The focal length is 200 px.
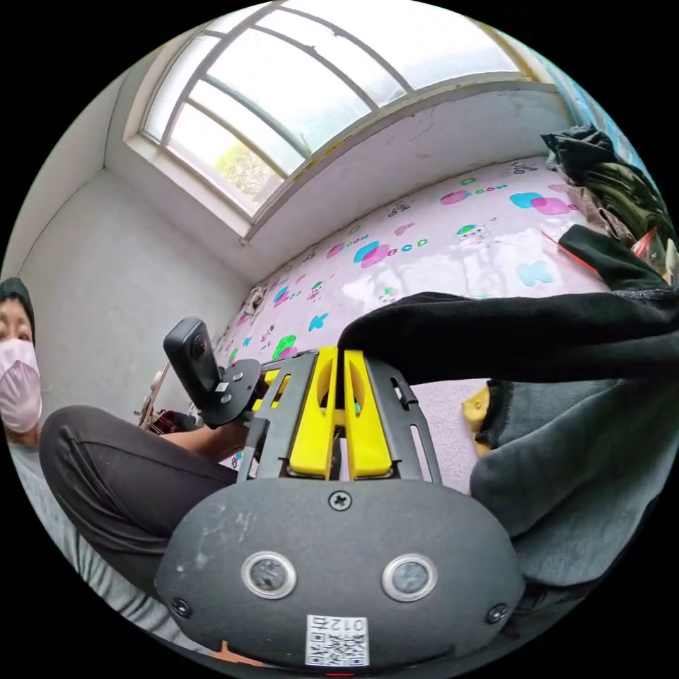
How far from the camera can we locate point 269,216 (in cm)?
178.2

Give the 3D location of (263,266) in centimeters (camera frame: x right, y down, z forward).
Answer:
(-103.7, -109.5, 248.8)

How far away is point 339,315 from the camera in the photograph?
40.86 inches

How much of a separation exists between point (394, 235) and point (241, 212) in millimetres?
2139

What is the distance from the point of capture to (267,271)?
2.58m

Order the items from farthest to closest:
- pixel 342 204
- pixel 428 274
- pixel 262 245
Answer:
pixel 262 245
pixel 342 204
pixel 428 274

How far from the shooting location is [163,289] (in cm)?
193.2

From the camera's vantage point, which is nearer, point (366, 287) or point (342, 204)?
point (366, 287)

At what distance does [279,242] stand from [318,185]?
2.856 feet

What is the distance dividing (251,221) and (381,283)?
2230 mm

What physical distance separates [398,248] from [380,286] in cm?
30.0

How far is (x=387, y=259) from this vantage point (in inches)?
40.42

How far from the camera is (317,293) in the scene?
1330 millimetres

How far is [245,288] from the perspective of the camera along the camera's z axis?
9.285 feet

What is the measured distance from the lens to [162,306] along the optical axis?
1.92 metres

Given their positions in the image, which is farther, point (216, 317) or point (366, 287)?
point (216, 317)

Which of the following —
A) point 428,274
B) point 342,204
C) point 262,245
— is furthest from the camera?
point 262,245

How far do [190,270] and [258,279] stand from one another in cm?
102.6

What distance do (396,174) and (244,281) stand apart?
255.4 cm

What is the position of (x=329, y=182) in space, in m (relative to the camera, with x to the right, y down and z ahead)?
(-0.080, -1.406, 1.376)

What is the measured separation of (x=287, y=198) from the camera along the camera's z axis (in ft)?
5.16

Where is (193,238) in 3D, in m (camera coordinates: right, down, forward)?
(-2.148, -1.584, 2.211)
